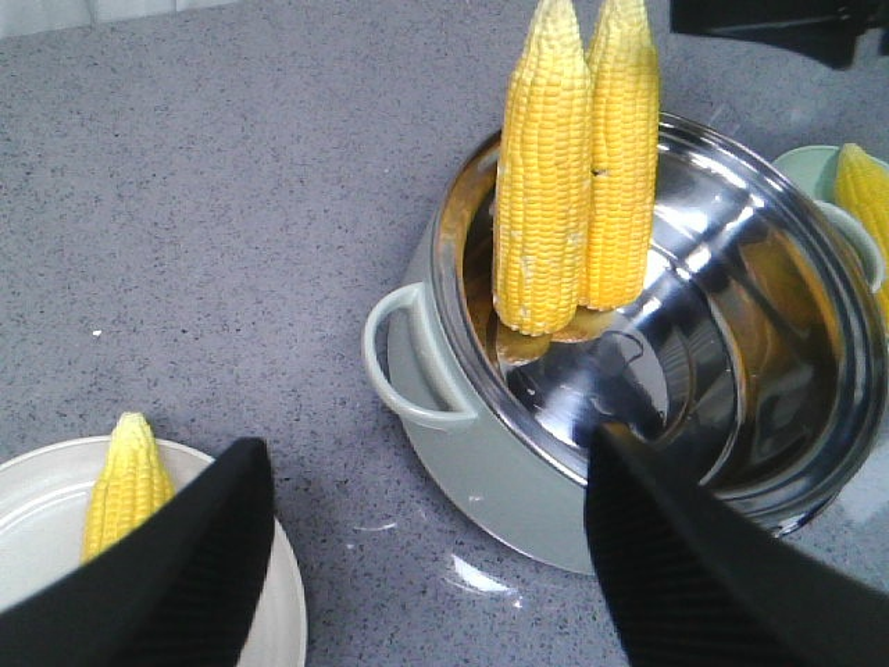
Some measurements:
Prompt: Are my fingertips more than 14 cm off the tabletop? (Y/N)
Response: Y

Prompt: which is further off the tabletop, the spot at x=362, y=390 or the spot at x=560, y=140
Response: spot at x=560, y=140

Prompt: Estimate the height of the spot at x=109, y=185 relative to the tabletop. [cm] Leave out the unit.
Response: 0.0

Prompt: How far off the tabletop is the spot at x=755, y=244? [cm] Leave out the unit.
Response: 10.6

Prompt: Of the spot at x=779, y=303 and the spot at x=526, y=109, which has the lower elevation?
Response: spot at x=779, y=303

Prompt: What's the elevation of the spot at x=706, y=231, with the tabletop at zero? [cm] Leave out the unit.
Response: 9.2

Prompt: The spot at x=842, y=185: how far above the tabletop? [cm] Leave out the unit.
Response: 2.9

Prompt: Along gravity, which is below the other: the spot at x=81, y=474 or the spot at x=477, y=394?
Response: spot at x=81, y=474

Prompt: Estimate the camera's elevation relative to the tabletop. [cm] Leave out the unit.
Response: 40.3

